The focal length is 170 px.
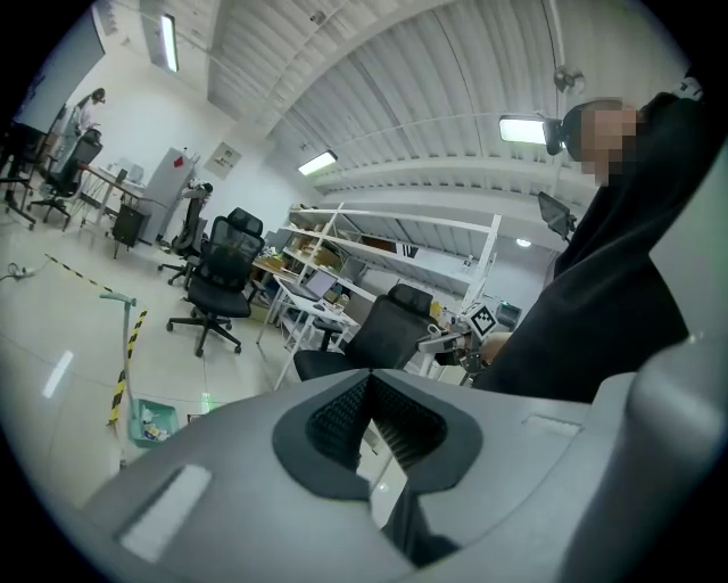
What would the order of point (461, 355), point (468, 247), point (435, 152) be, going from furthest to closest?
point (435, 152) → point (468, 247) → point (461, 355)

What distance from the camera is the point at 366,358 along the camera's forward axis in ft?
3.913

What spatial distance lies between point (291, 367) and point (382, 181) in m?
3.236

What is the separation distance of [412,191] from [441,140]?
39.39 inches

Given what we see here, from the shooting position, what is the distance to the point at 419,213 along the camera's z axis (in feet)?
8.432

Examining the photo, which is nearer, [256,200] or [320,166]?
[320,166]

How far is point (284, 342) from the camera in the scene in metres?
2.022

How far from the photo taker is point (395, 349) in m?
1.117

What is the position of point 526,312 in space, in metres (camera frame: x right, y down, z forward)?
(3.675, 0.550, 3.092)

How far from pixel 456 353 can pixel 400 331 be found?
0.804m

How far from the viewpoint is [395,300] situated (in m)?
1.312

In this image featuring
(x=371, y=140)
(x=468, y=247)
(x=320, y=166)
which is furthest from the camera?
(x=320, y=166)

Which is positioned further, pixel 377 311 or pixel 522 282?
pixel 522 282

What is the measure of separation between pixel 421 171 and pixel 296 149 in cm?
271.9

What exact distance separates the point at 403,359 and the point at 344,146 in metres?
3.179

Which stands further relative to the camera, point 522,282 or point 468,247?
point 522,282

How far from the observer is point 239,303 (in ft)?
3.984

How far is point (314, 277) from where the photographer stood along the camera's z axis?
168.4 cm

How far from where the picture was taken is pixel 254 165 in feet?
8.665

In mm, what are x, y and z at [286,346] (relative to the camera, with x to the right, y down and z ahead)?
(-973, 702, 1904)

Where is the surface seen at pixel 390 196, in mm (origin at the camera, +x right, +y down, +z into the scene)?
(420, -1615, 2766)

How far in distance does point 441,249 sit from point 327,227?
1.586 metres

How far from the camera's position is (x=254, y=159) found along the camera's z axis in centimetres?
259.5
